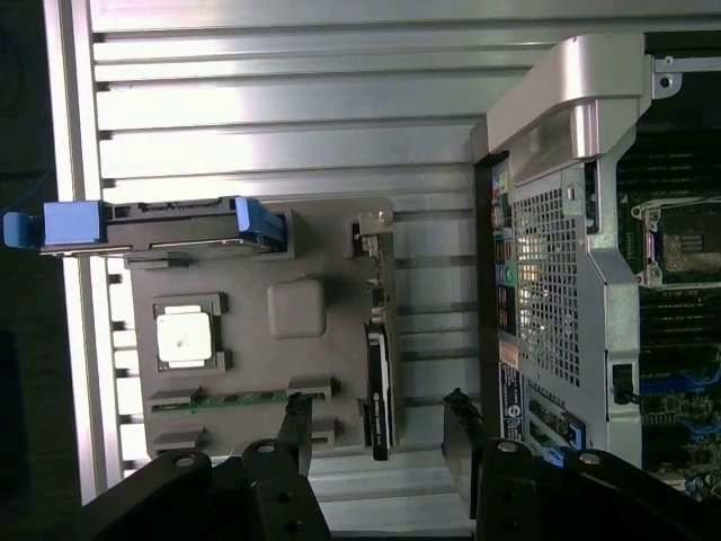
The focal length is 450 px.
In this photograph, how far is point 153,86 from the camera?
369mm

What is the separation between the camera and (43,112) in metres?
1.225

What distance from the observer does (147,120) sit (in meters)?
0.369

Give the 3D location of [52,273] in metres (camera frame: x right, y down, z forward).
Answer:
(-0.870, -0.007, 1.243)

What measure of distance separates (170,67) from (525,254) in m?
0.322

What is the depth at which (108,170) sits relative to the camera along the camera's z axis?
36.9 cm

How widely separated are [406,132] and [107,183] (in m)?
0.255

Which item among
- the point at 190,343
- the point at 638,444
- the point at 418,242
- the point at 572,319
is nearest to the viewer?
the point at 638,444

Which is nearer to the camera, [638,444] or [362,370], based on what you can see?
[638,444]

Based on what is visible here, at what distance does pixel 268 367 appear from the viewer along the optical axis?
370mm

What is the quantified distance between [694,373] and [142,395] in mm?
461

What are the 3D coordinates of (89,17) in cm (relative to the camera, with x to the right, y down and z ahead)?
(-22.6, -21.6, 36.7)

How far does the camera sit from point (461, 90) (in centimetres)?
37.3

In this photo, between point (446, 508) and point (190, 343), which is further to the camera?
point (446, 508)

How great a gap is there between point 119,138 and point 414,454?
36.8cm

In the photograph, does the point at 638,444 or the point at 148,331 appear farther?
the point at 148,331

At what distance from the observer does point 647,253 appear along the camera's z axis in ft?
1.183

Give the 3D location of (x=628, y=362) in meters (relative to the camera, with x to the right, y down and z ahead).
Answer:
(0.130, 0.042, 0.213)

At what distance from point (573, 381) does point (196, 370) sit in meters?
0.275

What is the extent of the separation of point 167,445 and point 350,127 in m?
0.296

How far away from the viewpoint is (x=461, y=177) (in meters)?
0.376

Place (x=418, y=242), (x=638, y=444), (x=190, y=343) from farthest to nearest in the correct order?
(x=418, y=242)
(x=190, y=343)
(x=638, y=444)

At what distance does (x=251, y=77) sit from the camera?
369 millimetres
